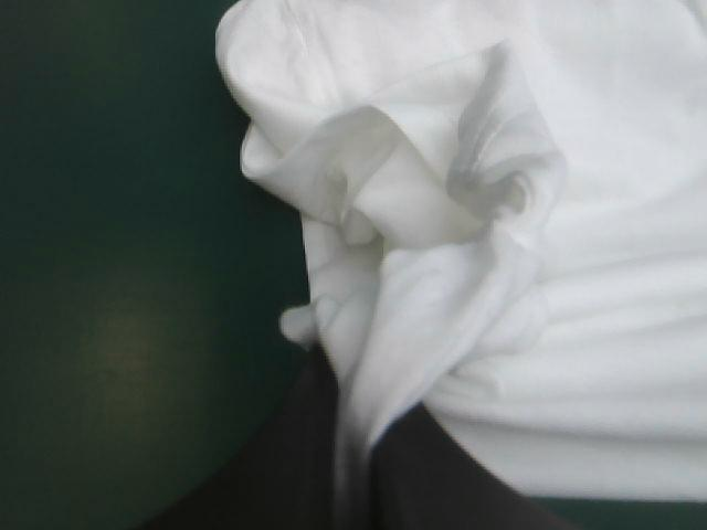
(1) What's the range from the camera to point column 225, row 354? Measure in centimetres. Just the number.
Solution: 23.2
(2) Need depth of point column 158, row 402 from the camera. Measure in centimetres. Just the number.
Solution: 23.3
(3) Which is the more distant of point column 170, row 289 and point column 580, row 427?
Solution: point column 170, row 289
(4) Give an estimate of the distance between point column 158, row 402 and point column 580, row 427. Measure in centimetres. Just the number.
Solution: 16.7
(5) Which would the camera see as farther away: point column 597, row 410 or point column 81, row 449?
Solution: point column 81, row 449
